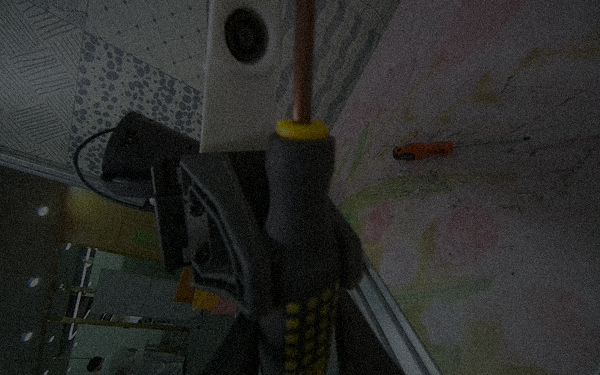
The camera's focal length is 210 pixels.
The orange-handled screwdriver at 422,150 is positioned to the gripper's right.
